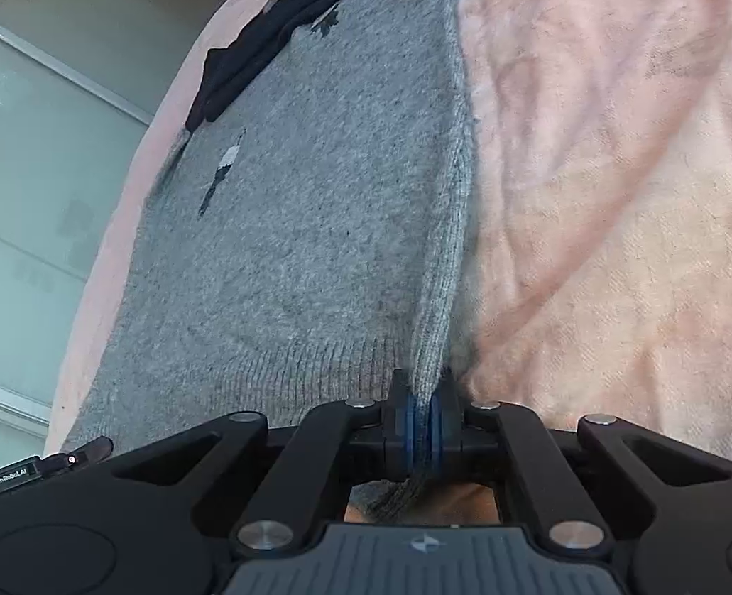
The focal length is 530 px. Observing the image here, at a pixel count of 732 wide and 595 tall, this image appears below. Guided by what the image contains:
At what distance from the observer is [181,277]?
14.13 inches

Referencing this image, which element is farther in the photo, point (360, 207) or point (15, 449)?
point (15, 449)

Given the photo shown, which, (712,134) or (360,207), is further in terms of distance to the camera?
(360,207)

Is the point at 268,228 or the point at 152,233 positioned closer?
the point at 268,228

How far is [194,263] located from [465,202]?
0.233 m

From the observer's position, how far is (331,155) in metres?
0.252

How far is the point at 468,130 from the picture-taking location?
178 millimetres

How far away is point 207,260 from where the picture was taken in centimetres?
32.8

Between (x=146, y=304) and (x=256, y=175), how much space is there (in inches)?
6.27

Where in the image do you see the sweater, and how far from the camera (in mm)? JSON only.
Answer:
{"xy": [302, 222], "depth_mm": 248}

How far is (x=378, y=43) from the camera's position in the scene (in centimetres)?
26.9

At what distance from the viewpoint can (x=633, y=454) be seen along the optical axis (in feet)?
0.237

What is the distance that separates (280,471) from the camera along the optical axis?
0.075 m

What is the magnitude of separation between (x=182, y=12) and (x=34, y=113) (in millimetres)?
657

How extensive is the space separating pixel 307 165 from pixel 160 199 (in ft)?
0.992

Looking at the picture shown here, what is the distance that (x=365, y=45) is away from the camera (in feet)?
0.921

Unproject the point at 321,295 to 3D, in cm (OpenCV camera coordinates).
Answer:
(-1.8, -0.1, 21.2)

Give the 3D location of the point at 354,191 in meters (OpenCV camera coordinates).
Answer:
(-0.005, -0.045, 0.224)
